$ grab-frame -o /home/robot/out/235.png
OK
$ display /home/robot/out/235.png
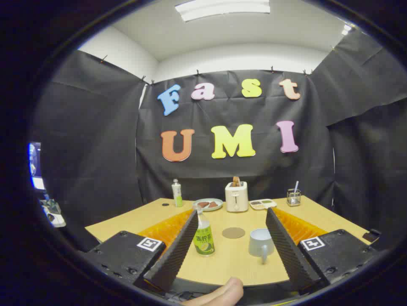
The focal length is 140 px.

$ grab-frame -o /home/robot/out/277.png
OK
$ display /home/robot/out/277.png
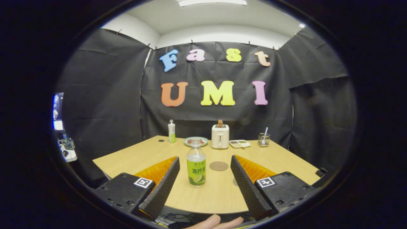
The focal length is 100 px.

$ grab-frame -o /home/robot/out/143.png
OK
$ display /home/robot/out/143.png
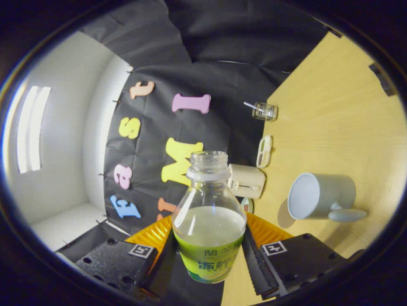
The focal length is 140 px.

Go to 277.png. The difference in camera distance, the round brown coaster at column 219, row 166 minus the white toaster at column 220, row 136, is -23.4 centimetres.
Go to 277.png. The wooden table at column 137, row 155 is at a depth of 44.3 centimetres.
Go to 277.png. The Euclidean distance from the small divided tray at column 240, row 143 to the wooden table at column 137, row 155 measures 70.9 centimetres.
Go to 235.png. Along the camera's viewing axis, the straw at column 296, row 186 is 66.0 centimetres out.
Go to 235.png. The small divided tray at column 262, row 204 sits 70.2 centimetres from the camera.
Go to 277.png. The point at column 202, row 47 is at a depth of 102.8 centimetres.
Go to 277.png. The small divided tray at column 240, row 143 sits 72.0 centimetres from the camera.
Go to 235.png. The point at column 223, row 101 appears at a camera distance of 112.6 centimetres.
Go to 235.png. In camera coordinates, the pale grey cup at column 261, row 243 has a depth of 26.2 centimetres.
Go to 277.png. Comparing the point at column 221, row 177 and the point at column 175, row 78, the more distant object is the point at column 175, row 78.
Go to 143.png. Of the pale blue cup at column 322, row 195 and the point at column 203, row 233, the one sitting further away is the pale blue cup at column 322, row 195.
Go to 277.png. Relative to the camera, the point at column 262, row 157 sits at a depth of 46.1 centimetres.
